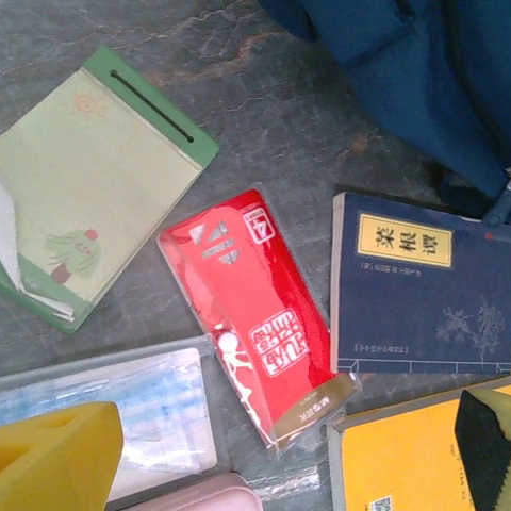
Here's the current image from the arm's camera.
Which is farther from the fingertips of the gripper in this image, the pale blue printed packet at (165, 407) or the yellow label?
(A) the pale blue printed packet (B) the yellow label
(B)
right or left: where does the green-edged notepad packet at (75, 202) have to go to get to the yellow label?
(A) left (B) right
(B)
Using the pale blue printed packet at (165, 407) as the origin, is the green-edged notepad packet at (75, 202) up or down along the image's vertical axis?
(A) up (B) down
(A)
